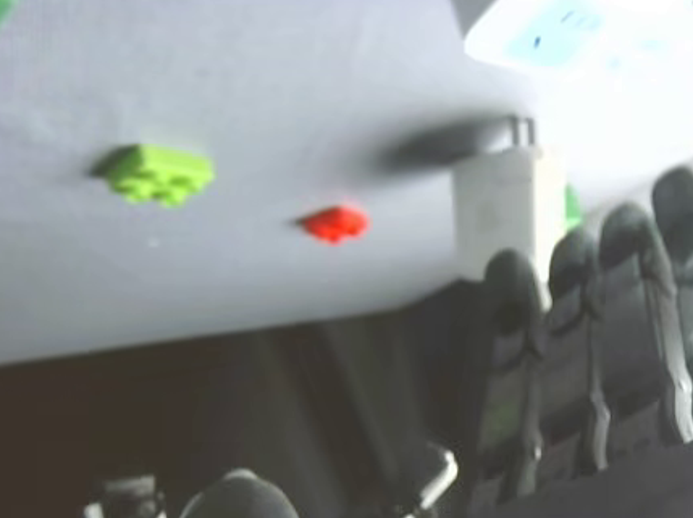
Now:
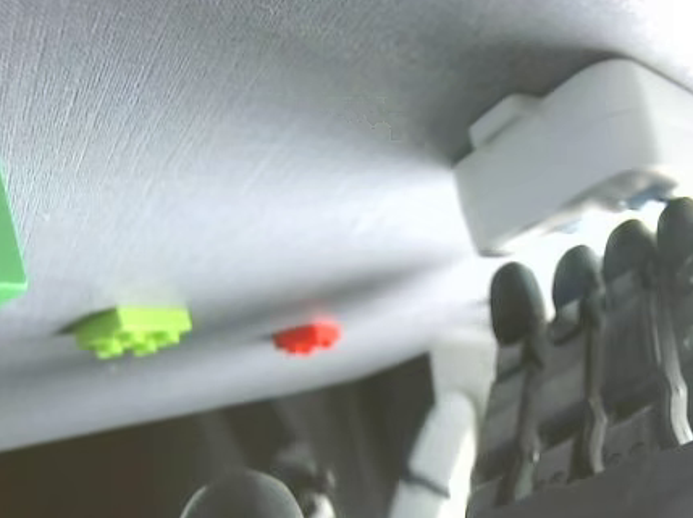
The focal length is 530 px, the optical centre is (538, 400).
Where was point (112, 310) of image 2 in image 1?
[136, 145]
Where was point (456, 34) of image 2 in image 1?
out of view
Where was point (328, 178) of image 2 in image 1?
out of view
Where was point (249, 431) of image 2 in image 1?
[294, 351]
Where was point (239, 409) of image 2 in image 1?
[285, 329]
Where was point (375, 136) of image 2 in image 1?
out of view
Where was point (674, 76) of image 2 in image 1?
out of view
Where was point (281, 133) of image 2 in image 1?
out of view
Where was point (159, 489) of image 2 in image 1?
[210, 399]
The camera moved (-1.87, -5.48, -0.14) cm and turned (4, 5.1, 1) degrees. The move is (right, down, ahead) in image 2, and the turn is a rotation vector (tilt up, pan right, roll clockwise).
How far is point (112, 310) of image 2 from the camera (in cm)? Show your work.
Match in image 1: (136, 145)
Lens distortion: small
Without the rotation = (136, 145) rotated by (-4, -5.1, -1) degrees = (66, 180)
Parallax in y = 180 - 310 = -130 px
Pixels from centre = 180 - 400 = -220 px
Depth = (focal length * move down - pixels from centre * move ahead) / parallax = (530 * (-5.48) - (-220) * (-0.14)) / (-130) = (-2904.4 - 30.8) / (-130) = -2935.2 / (-130) = 22.6 cm
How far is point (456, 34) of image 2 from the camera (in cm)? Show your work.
Match in image 1: out of view, so can't triangulate
Estimated depth: about 11.5 cm
